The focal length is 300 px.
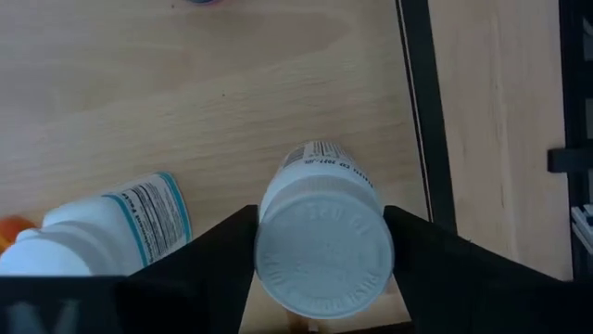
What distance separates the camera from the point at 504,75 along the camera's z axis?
0.31 meters

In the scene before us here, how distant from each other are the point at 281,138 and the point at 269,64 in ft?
0.14

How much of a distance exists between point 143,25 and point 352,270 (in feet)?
0.57

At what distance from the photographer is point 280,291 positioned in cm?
9.2

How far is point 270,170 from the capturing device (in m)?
0.18

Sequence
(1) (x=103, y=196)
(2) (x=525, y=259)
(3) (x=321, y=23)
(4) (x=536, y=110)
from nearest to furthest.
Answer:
(1) (x=103, y=196)
(3) (x=321, y=23)
(4) (x=536, y=110)
(2) (x=525, y=259)

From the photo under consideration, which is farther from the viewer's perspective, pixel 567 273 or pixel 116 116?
pixel 567 273

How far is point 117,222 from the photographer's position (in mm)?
127

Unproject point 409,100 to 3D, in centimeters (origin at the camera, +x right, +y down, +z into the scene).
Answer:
(6.4, -4.0, 17.2)

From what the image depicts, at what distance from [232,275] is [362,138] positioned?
12.5 cm

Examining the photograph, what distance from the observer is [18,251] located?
10.8 cm

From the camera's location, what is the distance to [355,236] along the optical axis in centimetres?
8.8

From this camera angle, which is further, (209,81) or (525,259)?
(525,259)

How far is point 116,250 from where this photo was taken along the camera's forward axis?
0.12 m

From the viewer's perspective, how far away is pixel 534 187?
1.073 feet

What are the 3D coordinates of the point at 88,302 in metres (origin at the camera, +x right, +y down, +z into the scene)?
(-0.023, 0.015, 0.033)

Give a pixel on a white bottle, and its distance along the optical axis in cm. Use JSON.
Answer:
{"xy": [322, 236], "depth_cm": 8.9}

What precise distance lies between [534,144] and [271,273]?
0.35m
